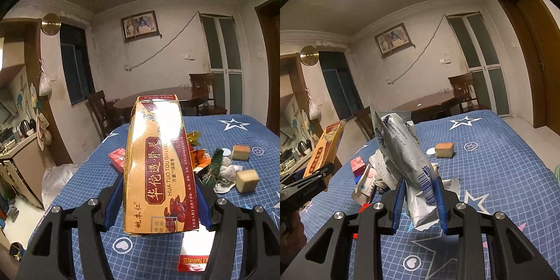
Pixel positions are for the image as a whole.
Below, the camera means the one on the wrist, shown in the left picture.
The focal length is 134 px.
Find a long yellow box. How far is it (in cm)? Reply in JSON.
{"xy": [160, 165], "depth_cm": 10.2}
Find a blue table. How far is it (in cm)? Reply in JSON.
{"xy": [255, 135], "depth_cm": 40.9}
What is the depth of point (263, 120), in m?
1.74
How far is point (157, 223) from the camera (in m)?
0.07
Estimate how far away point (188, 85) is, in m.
2.05
